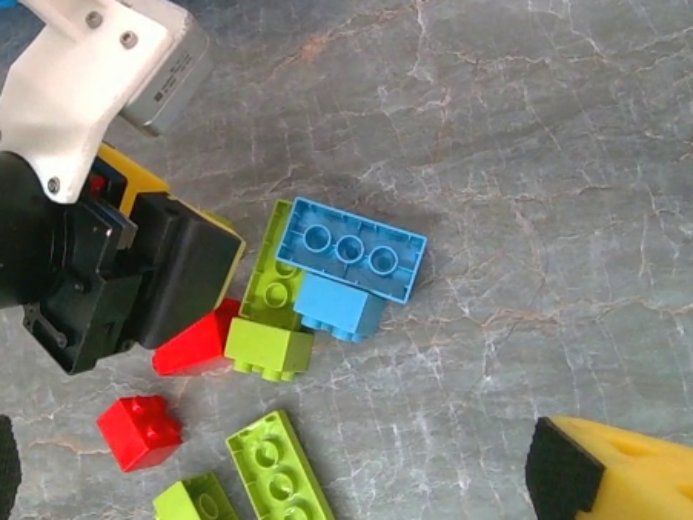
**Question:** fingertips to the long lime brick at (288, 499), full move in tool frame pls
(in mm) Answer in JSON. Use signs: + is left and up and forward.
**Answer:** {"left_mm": -8, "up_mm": -167, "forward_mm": 125}

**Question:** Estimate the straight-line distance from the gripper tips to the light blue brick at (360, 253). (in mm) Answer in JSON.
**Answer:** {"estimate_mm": 191}

